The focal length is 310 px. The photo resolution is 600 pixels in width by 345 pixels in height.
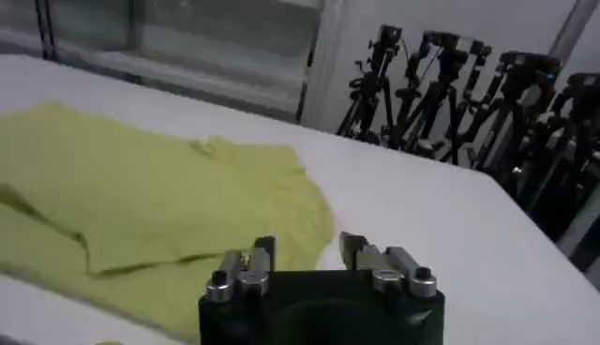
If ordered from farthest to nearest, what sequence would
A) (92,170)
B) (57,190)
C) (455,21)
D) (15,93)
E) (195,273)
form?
(455,21)
(15,93)
(92,170)
(57,190)
(195,273)

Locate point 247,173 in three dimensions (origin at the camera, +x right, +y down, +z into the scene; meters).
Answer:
(-0.083, -0.007, 0.465)

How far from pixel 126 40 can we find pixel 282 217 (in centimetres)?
156.1

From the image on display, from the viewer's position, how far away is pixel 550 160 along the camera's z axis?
47.98 inches

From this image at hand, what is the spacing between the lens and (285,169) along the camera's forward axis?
0.499 metres

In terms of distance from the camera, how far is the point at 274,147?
22.00 inches

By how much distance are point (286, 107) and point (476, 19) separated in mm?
1026

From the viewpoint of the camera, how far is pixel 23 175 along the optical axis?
34.8 centimetres

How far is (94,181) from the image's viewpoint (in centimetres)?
36.7

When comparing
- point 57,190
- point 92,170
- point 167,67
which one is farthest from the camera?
point 167,67

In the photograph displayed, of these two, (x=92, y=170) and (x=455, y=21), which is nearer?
(x=92, y=170)

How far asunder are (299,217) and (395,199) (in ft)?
0.597

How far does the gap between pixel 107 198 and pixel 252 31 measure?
129.5cm

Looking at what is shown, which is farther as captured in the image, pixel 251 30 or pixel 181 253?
pixel 251 30

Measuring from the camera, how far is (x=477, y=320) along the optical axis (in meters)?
0.297

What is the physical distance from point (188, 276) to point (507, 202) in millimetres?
569

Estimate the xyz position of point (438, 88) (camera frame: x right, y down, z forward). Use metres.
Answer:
(0.526, -0.350, 1.208)

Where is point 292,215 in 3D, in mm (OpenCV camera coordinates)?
(-14, 46, 390)

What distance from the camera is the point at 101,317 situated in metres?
0.222

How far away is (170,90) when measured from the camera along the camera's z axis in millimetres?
1592

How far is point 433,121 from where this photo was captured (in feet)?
4.242

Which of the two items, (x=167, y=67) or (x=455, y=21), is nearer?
(x=167, y=67)

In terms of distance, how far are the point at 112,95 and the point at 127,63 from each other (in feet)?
2.308
